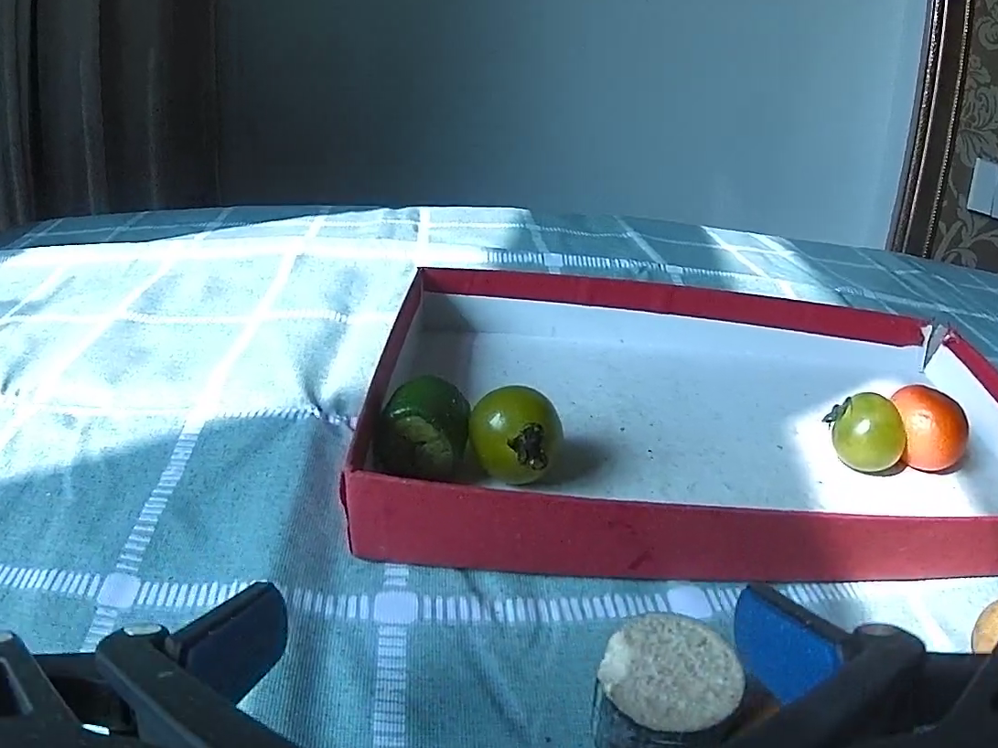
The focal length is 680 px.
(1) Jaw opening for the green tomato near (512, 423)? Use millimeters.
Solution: 31 millimeters
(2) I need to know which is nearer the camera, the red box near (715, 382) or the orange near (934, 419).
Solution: The orange
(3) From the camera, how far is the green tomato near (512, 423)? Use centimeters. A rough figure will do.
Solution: 23 centimeters
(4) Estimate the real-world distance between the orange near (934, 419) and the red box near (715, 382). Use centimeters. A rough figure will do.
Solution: 11 centimeters
